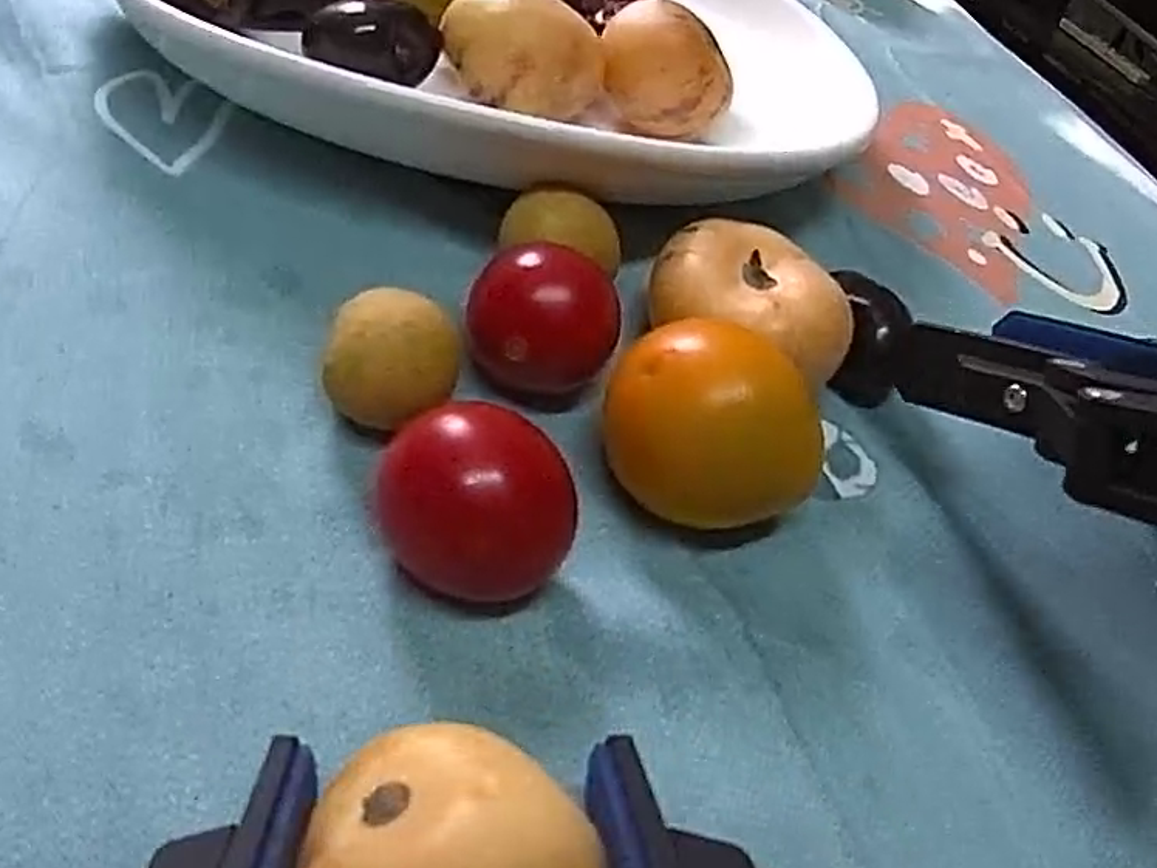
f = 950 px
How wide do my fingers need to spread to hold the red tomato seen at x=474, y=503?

3.3 centimeters

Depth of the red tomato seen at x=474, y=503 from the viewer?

14.3 centimeters

